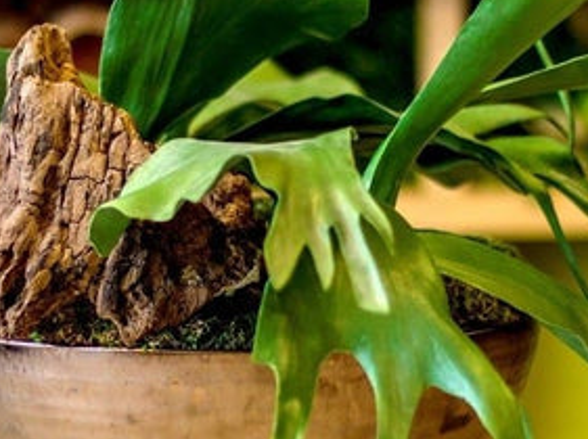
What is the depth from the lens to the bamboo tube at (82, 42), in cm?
324.5
